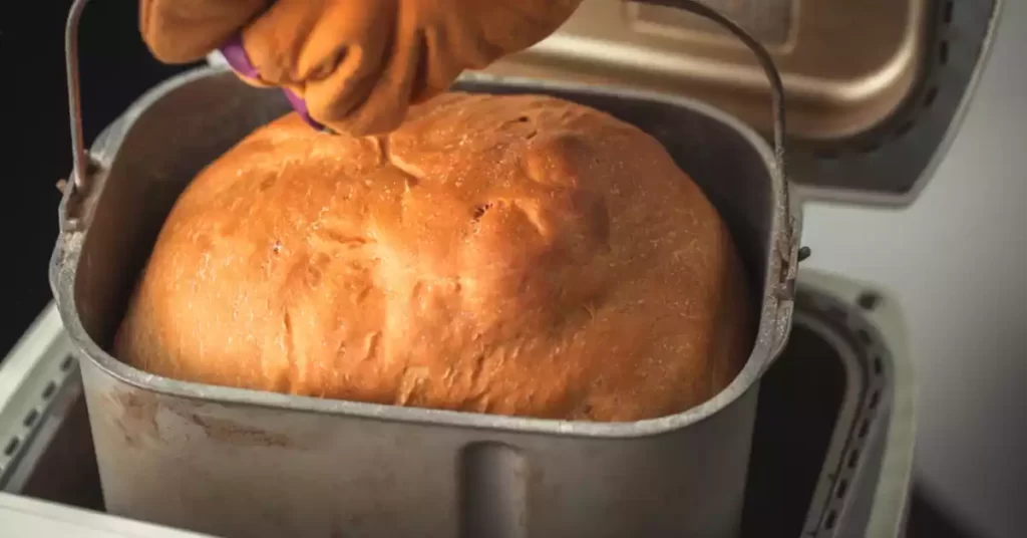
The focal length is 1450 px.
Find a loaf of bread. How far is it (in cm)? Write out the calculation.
Pixel: (447, 267)
Edge pixels: (150, 262), (740, 273)
Span in pixels = sqrt((740 - 150)^2 + (273 - 262)^2) = 590 px
Real span ≈ 17.5 cm
Distance from the camera = focal length * real span / span in pixels = 1450 * 17.5 / 590 = 43.0 cm
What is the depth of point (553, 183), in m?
0.438
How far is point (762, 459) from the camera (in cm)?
52.7
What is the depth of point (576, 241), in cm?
42.5
